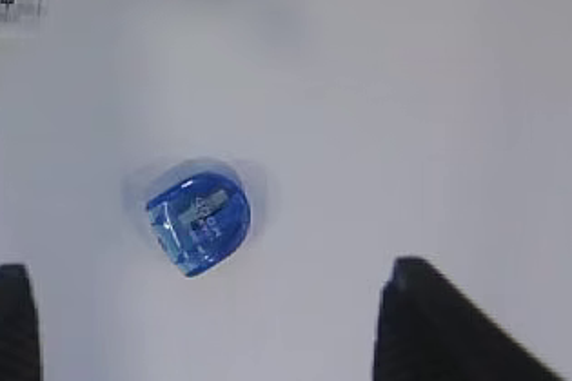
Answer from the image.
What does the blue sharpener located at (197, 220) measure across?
4 cm
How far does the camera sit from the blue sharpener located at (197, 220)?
36 cm
